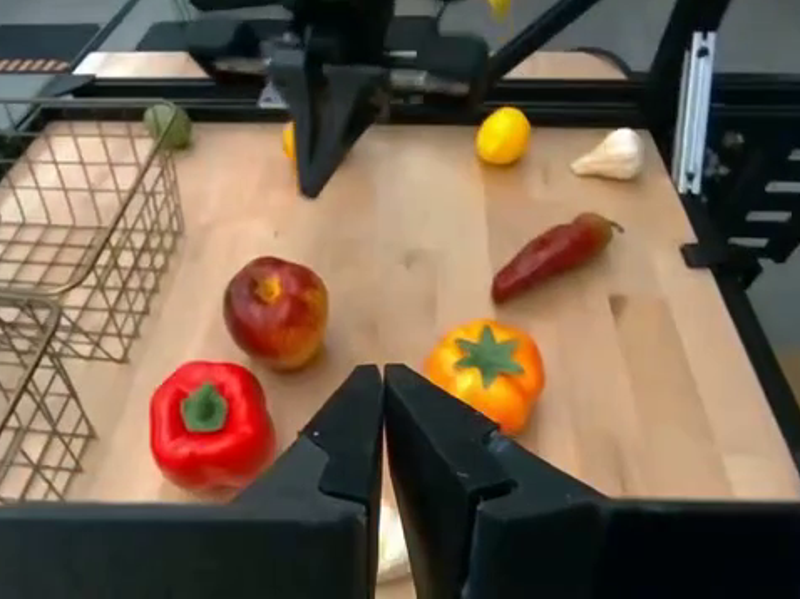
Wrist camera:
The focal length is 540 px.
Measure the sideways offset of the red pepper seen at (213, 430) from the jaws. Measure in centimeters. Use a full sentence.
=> The lateral move that lines the hand up with the red pepper seen at (213, 430) is 8 centimeters to the left.
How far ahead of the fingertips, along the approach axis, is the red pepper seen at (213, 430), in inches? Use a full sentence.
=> Measured along the approach axis, the fingertips are short of the red pepper seen at (213, 430) by 7 inches.
